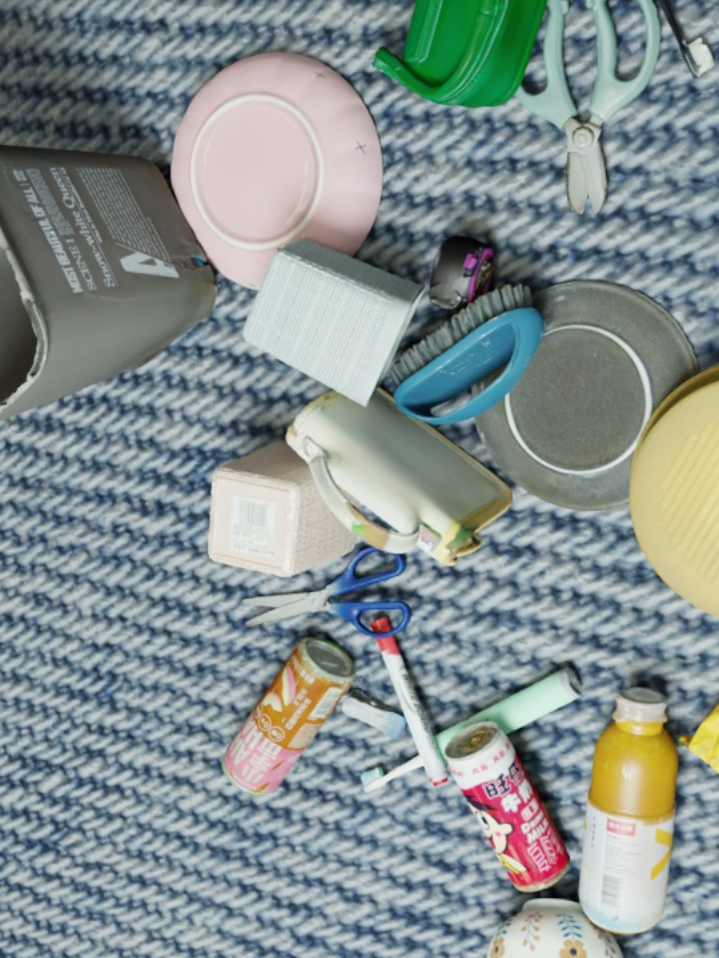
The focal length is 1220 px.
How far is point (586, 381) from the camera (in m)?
0.918
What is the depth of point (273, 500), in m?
0.955
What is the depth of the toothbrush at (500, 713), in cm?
101.9
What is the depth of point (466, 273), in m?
0.912
